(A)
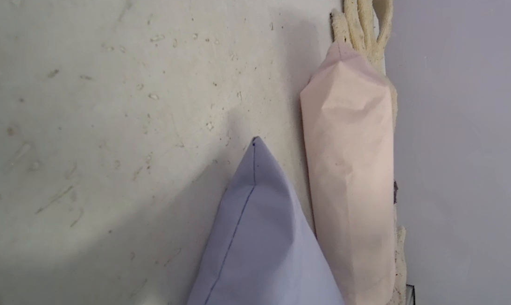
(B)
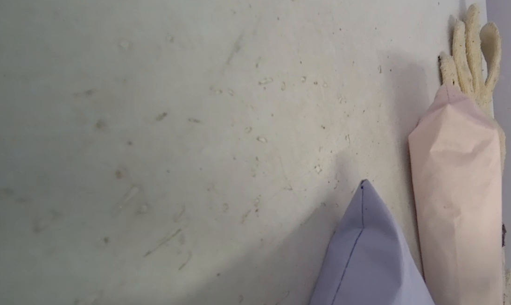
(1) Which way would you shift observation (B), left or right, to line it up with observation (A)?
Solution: Left.
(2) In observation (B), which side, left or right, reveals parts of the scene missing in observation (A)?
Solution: Left.
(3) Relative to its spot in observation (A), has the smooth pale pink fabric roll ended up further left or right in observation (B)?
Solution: Right.
